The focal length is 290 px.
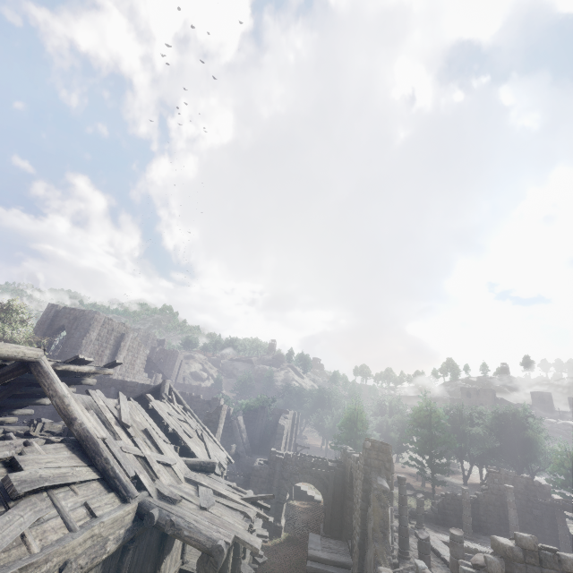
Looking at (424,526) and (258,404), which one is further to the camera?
(258,404)

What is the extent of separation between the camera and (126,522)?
6.92 metres

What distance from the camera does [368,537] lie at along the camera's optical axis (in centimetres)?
1238

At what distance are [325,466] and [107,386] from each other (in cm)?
2004

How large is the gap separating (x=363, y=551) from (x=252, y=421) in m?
30.5

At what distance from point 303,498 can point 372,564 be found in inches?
782

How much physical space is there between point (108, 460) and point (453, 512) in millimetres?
29293

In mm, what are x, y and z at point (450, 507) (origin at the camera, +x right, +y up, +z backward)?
(14103, -18945, -24594)

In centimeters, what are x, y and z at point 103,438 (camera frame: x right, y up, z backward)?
(-515, -427, -805)

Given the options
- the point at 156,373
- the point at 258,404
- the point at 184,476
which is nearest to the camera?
the point at 184,476

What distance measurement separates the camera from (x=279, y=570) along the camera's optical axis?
15.9 meters

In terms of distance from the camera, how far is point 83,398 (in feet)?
30.1

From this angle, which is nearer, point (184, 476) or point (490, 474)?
point (184, 476)

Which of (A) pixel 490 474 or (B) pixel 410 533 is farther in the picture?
(A) pixel 490 474

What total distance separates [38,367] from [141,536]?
561cm

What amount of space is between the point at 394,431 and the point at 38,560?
179 ft

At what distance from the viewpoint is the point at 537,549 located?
27.8 feet

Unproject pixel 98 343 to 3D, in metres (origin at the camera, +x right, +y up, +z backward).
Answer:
(-19.65, -5.96, -30.02)

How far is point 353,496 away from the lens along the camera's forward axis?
16.8 m

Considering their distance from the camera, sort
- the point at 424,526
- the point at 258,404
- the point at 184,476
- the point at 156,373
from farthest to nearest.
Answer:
the point at 258,404 → the point at 156,373 → the point at 424,526 → the point at 184,476

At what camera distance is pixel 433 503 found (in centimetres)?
2514

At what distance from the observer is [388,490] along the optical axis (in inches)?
503

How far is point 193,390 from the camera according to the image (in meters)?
58.6
